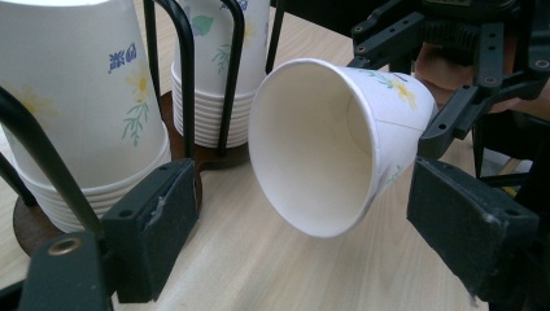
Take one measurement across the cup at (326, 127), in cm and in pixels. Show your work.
Real size ≈ 6.5 cm
Endpoints: (268, 75), (389, 184)
Size in pixels = √((389 − 268)² + (184 − 75)²) = 163 px
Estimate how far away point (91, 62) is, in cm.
10.0
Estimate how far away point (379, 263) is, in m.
0.201
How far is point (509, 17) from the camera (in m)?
0.155
